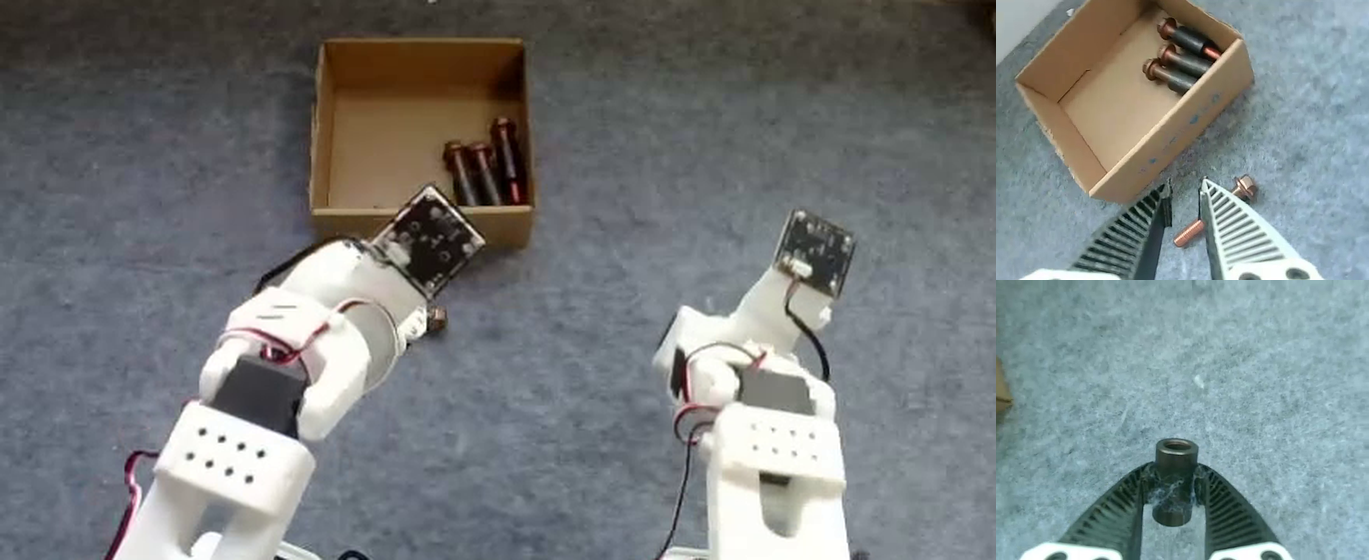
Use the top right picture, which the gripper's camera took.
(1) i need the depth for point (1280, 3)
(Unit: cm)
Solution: About 25.1 cm
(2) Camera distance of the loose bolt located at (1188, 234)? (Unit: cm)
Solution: About 21.3 cm
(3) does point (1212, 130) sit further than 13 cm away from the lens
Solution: Yes
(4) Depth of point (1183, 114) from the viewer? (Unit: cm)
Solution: About 20.6 cm
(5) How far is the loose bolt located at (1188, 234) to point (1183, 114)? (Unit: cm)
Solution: About 8.8 cm
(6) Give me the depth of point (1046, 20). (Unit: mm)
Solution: About 371 mm
